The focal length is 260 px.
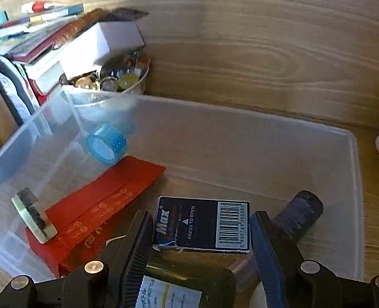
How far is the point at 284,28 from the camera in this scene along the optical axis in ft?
0.729

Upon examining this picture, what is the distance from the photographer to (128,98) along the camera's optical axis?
0.204m

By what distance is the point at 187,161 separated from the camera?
230 millimetres

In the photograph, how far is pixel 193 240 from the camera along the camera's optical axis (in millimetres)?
108

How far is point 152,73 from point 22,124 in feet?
0.603

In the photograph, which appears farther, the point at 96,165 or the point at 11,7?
the point at 11,7

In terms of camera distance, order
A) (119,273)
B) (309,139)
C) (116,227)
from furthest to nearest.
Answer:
1. (116,227)
2. (309,139)
3. (119,273)

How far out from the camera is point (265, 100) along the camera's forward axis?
0.290 metres

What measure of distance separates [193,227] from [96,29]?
0.209 meters

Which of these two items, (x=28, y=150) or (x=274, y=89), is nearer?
(x=28, y=150)

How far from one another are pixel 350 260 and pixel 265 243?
2.18 inches

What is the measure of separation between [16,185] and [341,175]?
0.848 feet

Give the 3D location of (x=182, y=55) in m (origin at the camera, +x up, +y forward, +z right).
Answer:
(0.115, 0.286, -0.009)

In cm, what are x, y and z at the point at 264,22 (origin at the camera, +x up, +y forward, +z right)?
(13.2, 22.7, 7.4)

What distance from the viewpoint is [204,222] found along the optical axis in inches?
4.47

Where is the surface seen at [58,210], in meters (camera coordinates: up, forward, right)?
(-0.046, 0.187, -0.107)

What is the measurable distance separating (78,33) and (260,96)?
21.5cm

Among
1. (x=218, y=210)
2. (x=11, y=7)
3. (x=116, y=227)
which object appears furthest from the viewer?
(x=11, y=7)

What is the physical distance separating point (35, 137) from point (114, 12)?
148 millimetres

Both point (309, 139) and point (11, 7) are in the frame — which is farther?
point (11, 7)

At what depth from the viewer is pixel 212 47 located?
267 millimetres

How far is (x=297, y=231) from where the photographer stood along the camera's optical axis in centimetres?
16.1

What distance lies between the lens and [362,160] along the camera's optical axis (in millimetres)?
226
